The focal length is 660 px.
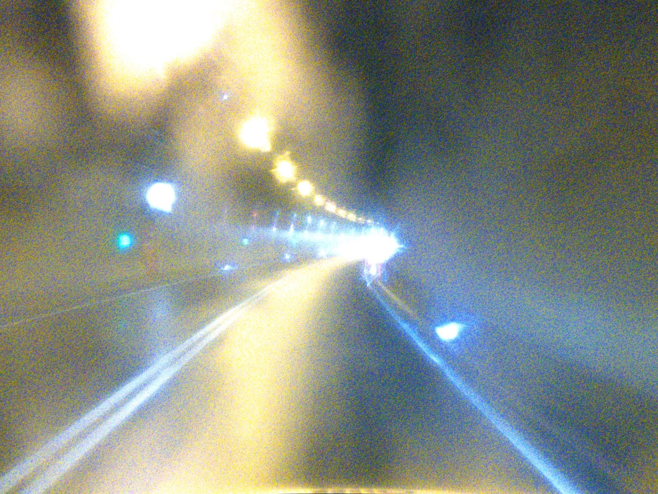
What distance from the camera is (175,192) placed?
29583 millimetres

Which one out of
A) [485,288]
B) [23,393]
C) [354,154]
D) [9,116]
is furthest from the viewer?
[354,154]

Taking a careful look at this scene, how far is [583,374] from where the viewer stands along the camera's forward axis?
734 centimetres

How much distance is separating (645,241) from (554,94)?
3013 mm

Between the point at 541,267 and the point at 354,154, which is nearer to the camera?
the point at 541,267

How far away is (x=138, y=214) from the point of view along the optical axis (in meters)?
24.8

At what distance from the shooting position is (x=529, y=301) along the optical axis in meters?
10.3

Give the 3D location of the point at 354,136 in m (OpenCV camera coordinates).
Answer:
(0.88, -3.68, 23.05)

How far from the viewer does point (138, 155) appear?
2322 centimetres

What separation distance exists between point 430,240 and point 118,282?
400 inches

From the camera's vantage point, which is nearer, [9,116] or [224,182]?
[9,116]

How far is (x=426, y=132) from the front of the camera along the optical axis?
18924mm

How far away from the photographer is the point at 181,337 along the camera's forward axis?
1014 centimetres

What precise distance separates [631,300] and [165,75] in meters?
11.1

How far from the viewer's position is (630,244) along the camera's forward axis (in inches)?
282

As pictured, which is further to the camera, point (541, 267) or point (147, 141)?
point (147, 141)

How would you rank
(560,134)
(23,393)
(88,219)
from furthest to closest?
(88,219), (560,134), (23,393)

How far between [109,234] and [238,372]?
15.2m

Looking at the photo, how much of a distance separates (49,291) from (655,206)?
563 inches

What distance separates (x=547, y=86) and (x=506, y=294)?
369 cm

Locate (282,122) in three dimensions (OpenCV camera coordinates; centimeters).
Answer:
(-146, -374, 2102)

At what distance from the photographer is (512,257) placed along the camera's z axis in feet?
38.7

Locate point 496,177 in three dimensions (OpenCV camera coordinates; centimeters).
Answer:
(318, -125, 1257)
